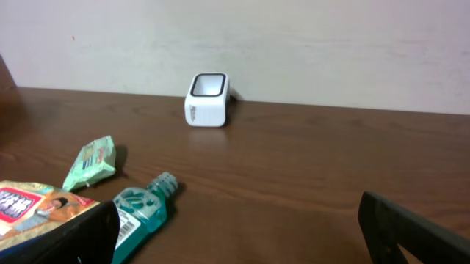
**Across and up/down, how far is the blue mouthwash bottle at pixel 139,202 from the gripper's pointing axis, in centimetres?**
11.2cm left; 12.4cm down

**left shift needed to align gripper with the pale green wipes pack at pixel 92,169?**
Yes

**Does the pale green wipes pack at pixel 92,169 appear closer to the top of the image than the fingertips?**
Yes

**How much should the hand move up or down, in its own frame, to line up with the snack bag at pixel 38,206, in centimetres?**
13.5cm down

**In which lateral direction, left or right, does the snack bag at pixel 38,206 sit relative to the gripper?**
Left

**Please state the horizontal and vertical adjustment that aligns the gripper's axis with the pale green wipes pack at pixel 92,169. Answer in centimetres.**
21.8cm left; 13.3cm down

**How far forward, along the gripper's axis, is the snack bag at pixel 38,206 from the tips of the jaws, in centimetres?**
About 15.3cm

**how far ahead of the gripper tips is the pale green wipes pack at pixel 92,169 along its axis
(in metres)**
About 0.233m

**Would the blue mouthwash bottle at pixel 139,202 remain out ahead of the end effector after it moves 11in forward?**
No

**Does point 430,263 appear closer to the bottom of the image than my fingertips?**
Yes

